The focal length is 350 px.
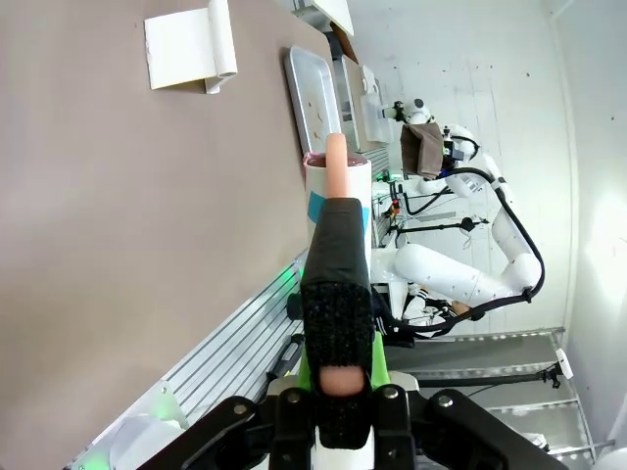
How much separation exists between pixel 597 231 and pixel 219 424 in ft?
12.299

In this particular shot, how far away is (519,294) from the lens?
0.908 m

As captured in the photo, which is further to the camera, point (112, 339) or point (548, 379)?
point (548, 379)

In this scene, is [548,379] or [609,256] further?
[609,256]

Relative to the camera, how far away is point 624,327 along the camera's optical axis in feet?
6.974

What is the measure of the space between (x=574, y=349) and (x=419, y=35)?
3.774 metres

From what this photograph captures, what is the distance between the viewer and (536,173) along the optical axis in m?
3.195

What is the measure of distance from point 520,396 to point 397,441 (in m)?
3.615

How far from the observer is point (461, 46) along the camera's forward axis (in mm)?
3044

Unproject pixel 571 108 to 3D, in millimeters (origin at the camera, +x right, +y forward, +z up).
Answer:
(2620, 2826, 1529)

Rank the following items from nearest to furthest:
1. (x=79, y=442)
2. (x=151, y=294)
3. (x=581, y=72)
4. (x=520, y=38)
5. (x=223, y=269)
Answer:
(x=79, y=442) → (x=151, y=294) → (x=223, y=269) → (x=581, y=72) → (x=520, y=38)

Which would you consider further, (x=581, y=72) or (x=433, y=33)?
(x=433, y=33)

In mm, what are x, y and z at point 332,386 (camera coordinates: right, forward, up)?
(4, 104, -41)

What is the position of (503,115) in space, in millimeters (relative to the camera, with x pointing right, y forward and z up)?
(1886, 3146, 1444)

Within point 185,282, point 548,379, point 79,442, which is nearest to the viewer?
point 79,442

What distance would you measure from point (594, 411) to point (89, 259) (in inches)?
149.69

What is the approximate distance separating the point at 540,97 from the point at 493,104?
1.786ft

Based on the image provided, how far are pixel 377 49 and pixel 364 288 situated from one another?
12.937 ft

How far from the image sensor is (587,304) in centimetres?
290.3

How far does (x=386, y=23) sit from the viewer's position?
3.182 m

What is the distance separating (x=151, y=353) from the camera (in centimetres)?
36.8

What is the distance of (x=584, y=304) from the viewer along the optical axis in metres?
2.961

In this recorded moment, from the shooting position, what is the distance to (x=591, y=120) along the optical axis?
8.173ft
